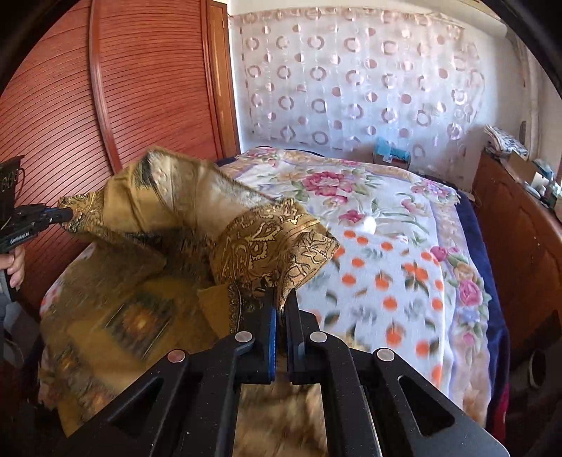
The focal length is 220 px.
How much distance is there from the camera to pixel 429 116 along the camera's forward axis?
1.245 metres

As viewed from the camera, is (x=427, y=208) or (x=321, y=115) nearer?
(x=427, y=208)

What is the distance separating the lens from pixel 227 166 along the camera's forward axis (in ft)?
3.609

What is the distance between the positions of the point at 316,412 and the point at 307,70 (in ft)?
6.765

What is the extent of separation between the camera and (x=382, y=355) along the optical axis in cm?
6.8

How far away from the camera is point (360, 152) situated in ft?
5.696

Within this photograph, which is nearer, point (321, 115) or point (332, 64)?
point (332, 64)

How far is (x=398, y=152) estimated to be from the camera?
1509 millimetres

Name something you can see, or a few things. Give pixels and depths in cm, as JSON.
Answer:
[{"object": "bed", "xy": [393, 246], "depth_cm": 28.9}]

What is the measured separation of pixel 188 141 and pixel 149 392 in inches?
48.73

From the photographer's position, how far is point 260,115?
1.884 metres

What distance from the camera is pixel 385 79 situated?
1245 mm

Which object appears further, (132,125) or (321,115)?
(321,115)

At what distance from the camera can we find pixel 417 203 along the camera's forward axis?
86.9cm

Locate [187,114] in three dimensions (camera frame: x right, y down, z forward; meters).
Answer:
(-0.498, -0.674, 0.961)

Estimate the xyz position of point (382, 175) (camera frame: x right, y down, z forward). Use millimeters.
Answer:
(549, -346, 1064)

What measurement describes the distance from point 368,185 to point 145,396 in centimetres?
109.7

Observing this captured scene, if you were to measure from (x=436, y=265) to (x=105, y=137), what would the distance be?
1.080 metres
